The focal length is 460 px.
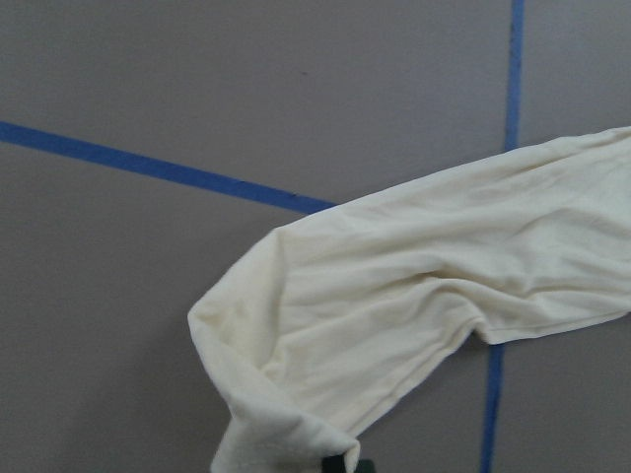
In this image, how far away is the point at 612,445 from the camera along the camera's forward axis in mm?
270

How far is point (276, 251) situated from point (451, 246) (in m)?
0.104

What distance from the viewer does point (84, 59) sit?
0.240m

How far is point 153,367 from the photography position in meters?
0.211

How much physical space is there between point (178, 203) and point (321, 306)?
0.296 ft

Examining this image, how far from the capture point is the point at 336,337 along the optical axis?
234mm

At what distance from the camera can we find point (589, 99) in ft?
1.083

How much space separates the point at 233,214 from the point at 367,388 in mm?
113

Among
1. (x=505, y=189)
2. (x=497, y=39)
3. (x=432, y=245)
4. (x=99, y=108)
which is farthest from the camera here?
(x=497, y=39)

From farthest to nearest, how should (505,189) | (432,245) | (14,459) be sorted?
(505,189), (432,245), (14,459)

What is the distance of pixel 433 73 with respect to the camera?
0.299 metres

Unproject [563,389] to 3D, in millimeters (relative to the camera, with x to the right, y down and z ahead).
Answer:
(146, 89, 269)

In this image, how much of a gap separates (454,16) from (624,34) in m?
0.154

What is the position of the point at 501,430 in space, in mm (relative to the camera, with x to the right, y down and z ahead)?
(103, 106, 254)

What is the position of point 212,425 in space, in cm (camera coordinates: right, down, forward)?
(-4.8, 8.6, 21.1)

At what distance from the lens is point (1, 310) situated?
0.202m

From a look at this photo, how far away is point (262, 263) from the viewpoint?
0.232m

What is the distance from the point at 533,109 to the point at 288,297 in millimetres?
217

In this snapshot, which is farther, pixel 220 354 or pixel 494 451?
pixel 494 451

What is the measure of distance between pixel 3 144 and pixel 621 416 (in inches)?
14.70

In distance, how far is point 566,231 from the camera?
0.294 metres

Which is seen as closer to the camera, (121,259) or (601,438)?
(121,259)

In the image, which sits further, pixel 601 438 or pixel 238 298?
pixel 601 438
